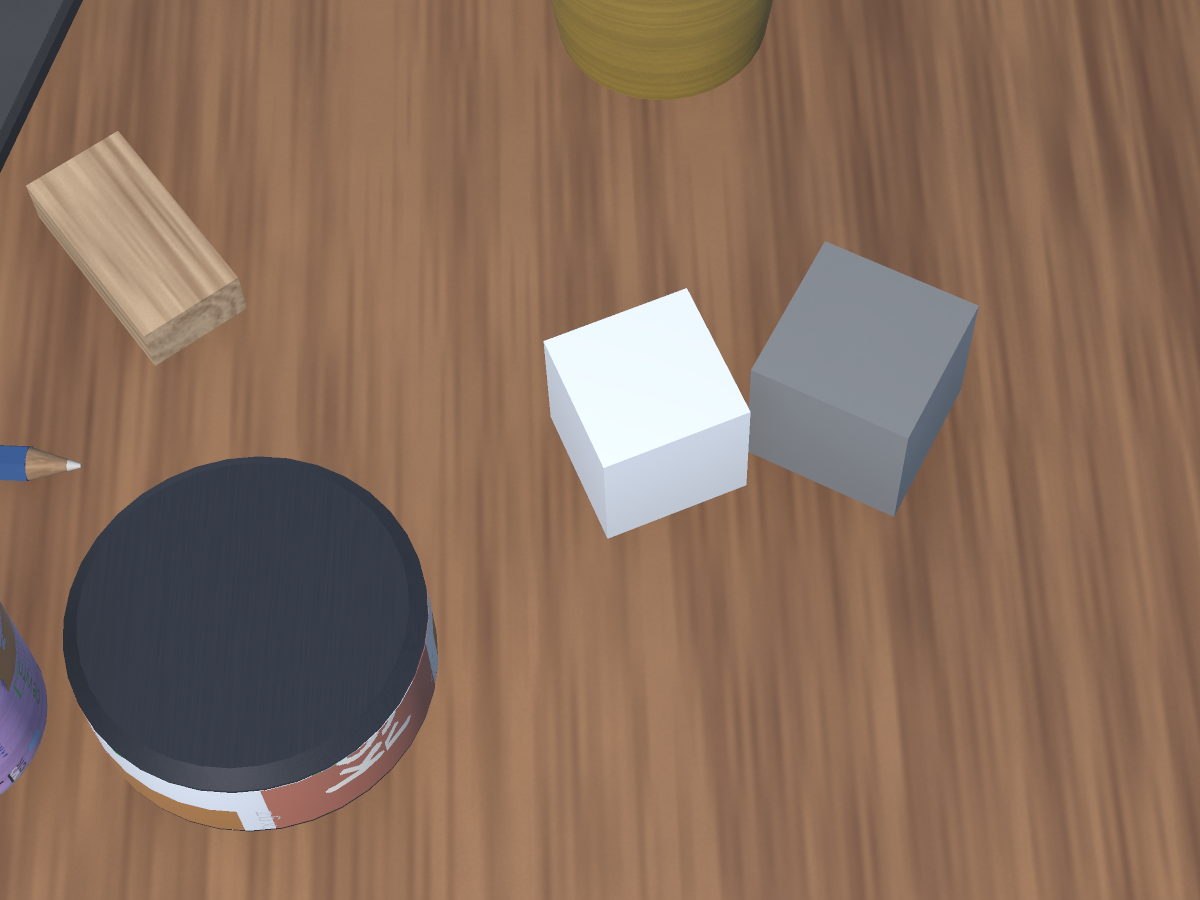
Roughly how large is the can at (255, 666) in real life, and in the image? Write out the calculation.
True span ≈ 8.8 cm
Endpoints: (205, 464), (295, 824)
Apparent span = sqrt((295 - 205)^2 + (824 - 464)^2) = 371 px
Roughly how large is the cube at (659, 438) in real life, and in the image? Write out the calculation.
True span ≈ 5.2 cm
Endpoints: (612, 316), (686, 507)
Apparent span = sqrt((686 - 612)^2 + (507 - 316)^2) = 205 px
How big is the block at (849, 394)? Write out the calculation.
True span ≈ 5.7 cm
Endpoints: (811, 479), (903, 274)
Apparent span = sqrt((903 - 811)^2 + (479 - 274)^2) = 225 px
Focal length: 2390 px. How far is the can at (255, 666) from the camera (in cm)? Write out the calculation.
Distance = focal length * true span / apparent span = 2390 * 8.8 / 371 = 56.7 cm
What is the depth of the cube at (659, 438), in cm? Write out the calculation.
Distance = focal length * true span / apparent span = 2390 * 5.2 / 205 = 60.6 cm
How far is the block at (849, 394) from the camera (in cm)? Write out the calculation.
Distance = focal length * true span / apparent span = 2390 * 5.7 / 225 = 60.5 cm
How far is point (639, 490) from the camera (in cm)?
58.1
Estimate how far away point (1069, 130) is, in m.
0.65
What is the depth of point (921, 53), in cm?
66.5
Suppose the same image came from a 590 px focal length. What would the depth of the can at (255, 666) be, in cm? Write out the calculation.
Distance = focal length * true span / apparent span = 590 * 8.8 / 371 = 14.0 cm
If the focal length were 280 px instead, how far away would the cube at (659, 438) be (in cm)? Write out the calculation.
Distance = focal length * true span / apparent span = 280 * 5.2 / 205 = 7.1 cm
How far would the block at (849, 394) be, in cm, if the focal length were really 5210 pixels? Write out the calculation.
Distance = focal length * true span / apparent span = 5210 * 5.7 / 225 = 132.0 cm
